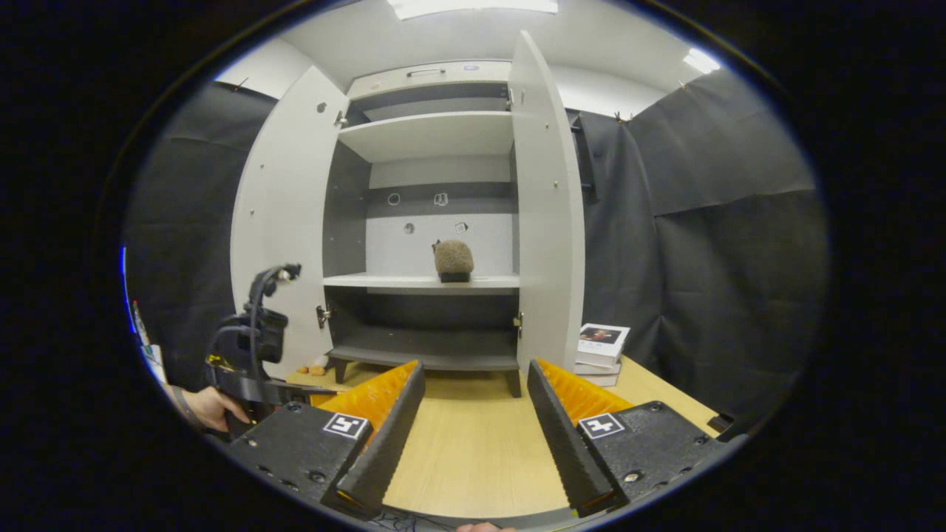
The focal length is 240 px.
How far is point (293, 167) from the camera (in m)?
0.332
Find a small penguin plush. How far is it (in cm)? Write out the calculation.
Position in the image: (451, 250)
Opposite edges: (434, 261), (473, 261)
Apparent size = 473 - 434 = 39 px
Actual size ≈ 7.0 cm
Depth = focal length · actual size / apparent size = 240 · 7.0 / 39 = 43.1 cm
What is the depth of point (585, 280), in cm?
101.2
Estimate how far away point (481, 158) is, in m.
0.721
